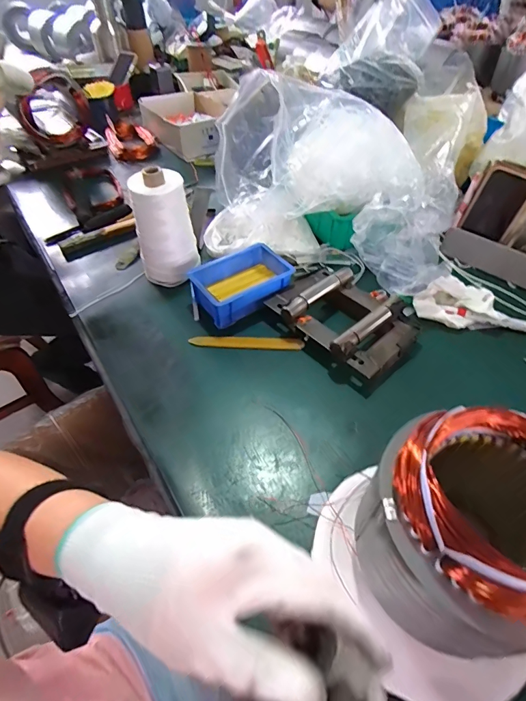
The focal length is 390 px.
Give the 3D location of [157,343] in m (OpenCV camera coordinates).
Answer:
(-0.155, -0.011, 0.572)

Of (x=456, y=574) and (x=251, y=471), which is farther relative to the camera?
(x=251, y=471)

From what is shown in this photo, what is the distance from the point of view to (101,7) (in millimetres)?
1219

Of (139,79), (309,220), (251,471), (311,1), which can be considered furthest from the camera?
(311,1)

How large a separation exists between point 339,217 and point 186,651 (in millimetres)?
653

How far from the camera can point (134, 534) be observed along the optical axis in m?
0.23

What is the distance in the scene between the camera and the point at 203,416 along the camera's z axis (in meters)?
0.50

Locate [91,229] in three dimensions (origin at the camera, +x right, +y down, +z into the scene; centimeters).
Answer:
(-32.5, -22.9, 74.1)

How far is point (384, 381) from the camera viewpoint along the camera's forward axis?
1.741 feet

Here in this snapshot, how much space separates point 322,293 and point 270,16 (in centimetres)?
182.3

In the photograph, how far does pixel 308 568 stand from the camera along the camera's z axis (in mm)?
210

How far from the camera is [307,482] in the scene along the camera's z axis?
43.7 centimetres

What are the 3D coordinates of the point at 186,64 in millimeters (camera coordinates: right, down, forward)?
(-271, -1017, 1385)

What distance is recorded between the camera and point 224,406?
509 mm

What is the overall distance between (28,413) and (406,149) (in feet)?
3.90

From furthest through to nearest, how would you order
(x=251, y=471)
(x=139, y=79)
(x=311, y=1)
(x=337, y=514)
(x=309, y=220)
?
(x=311, y=1) > (x=139, y=79) > (x=309, y=220) > (x=251, y=471) > (x=337, y=514)

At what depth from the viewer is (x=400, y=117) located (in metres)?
0.77

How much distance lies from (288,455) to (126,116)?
115.0cm

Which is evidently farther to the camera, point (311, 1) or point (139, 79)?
point (311, 1)

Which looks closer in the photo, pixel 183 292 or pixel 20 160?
pixel 183 292

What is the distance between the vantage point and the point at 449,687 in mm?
304

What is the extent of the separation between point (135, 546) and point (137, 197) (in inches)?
19.00

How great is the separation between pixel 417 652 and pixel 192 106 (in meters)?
1.27
